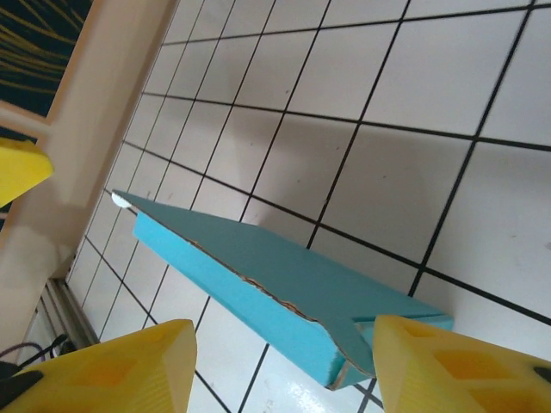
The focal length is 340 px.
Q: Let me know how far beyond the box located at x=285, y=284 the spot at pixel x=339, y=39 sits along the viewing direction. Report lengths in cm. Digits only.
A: 18.1
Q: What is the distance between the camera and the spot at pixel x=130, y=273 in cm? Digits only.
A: 51.4
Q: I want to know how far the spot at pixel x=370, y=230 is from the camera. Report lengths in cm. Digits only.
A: 27.7
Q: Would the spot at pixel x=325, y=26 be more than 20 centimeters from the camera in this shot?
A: Yes.
